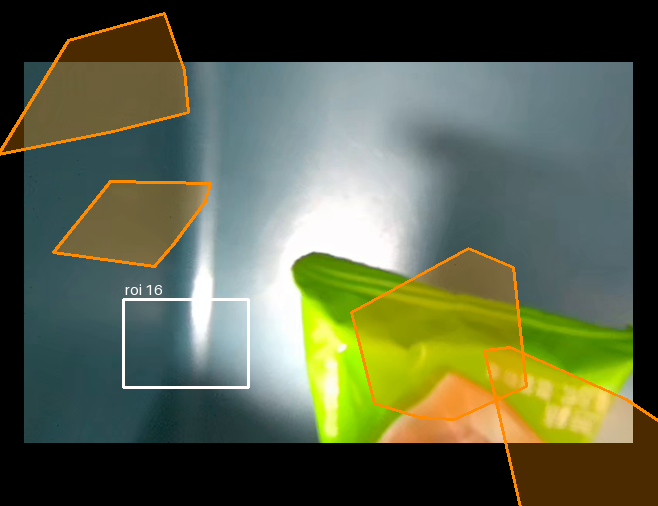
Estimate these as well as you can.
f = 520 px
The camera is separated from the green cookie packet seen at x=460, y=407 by 7.6cm.
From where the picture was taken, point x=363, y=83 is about 11.1cm away.
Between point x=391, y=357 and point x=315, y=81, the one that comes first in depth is point x=391, y=357.
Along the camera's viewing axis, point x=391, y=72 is 10.9cm out.
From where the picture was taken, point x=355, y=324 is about 8.0cm away.
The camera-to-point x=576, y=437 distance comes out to 7.2cm.
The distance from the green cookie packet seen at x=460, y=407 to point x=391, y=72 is 6.6cm.
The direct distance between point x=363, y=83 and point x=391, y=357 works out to 5.9cm.
